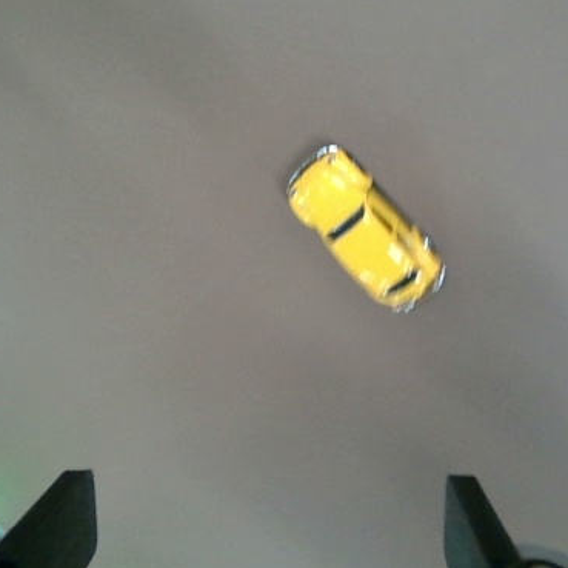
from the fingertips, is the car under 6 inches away Nope.
